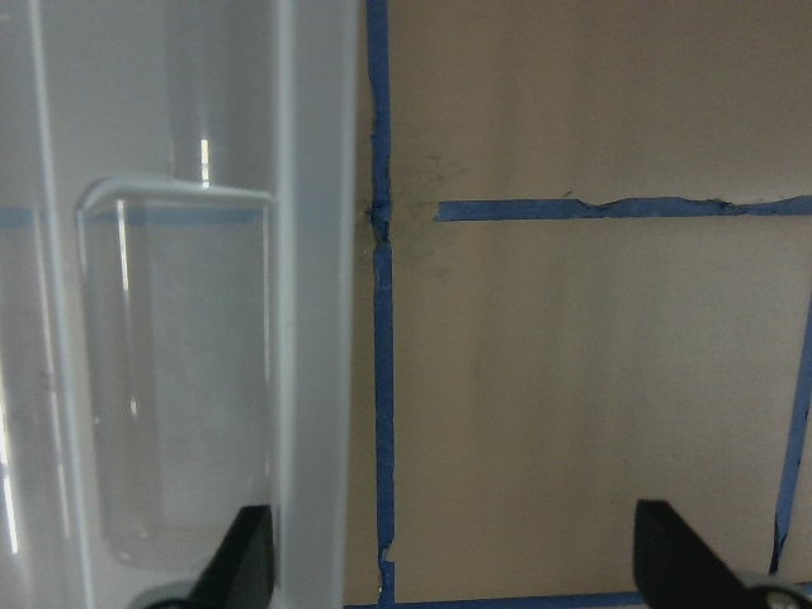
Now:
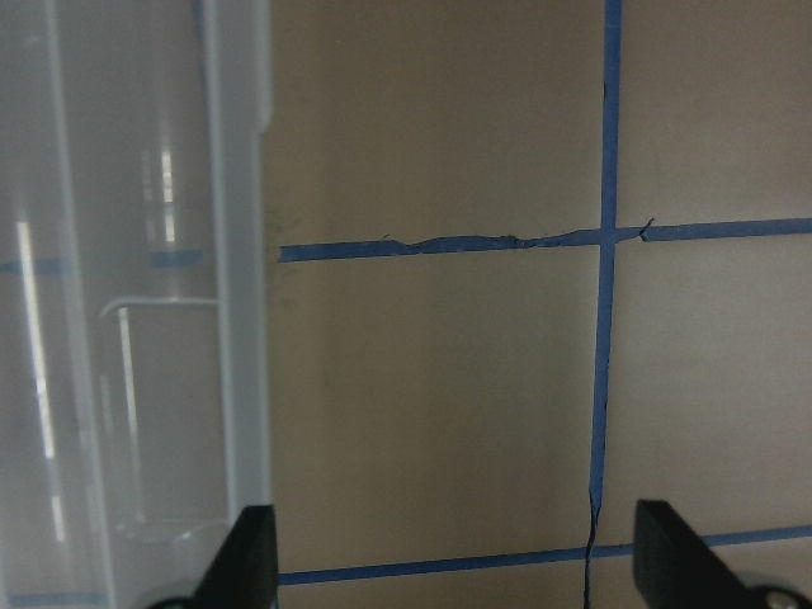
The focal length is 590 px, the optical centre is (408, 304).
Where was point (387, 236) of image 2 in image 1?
[569, 194]
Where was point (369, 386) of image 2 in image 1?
[529, 378]
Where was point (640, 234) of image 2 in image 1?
out of view
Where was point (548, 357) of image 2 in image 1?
[746, 350]
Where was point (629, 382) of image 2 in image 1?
out of view
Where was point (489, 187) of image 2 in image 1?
[697, 137]
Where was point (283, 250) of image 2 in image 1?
[442, 206]
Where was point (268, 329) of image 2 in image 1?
[415, 304]
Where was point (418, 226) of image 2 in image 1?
[607, 183]
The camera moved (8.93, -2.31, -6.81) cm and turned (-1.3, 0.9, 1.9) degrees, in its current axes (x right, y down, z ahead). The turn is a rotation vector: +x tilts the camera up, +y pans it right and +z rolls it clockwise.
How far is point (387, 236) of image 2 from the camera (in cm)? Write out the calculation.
Match in image 1: (569, 194)
Lens distortion: small
Without the rotation = (569, 194) rotated by (1.3, -0.9, -1.9) degrees = (556, 175)
Parallax in x = 556 - 387 = 169 px
Pixels from centre = 556 - 408 = 148 px
Depth = (focal length * move right - pixels from centre * move ahead) / parallax = (590 * 8.93 - 148 * (-6.81)) / 169 = (5268.7 - (-1007.88)) / 169 = 6276.58 / 169 = 37.1 cm
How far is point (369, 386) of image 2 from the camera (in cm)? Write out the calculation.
Match in image 1: (529, 378)
Lens distortion: small
Without the rotation = (529, 378) rotated by (1.3, -0.9, -1.9) degrees = (521, 360)
Parallax in x = 521 - 369 = 152 px
Pixels from centre = 521 - 408 = 113 px
Depth = (focal length * move right - pixels from centre * move ahead) / parallax = (590 * 8.93 - 113 * (-6.81)) / 152 = (5268.7 - (-769.53)) / 152 = 6038.23 / 152 = 39.7 cm
